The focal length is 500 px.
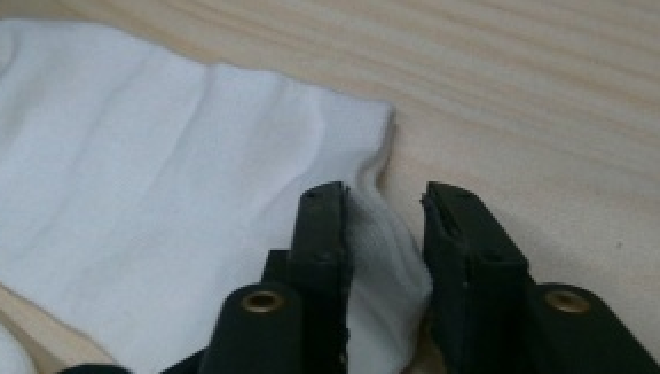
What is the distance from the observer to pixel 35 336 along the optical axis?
5.04 inches

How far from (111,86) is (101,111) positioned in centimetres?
1.0

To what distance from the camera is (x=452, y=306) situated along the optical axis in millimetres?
77

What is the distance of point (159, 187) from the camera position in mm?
123

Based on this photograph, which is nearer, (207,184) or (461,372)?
(461,372)

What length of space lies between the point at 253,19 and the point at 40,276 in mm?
97

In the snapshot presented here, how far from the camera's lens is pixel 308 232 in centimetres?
8.0

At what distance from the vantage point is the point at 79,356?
12.3 cm

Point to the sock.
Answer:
[143, 193]

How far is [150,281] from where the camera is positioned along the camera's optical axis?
0.381ft

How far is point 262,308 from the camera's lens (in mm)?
67

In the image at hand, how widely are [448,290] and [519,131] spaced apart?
0.06 m

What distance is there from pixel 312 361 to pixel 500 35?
106 mm

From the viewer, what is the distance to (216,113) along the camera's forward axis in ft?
0.42

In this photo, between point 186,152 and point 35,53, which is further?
point 35,53

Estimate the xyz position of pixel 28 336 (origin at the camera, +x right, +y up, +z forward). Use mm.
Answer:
(-77, -38, 129)

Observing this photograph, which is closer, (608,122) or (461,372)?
(461,372)

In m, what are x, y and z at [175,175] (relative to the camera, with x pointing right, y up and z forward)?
(-0.038, 0.003, 0.123)
